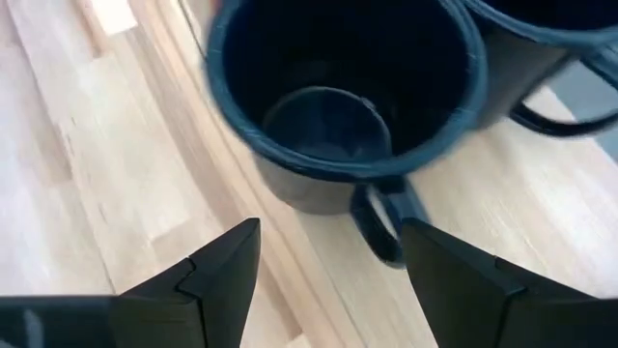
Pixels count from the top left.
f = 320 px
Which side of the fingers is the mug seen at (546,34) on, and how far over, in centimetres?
8.6 cm right

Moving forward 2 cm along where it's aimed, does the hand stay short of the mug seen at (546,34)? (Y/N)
Y

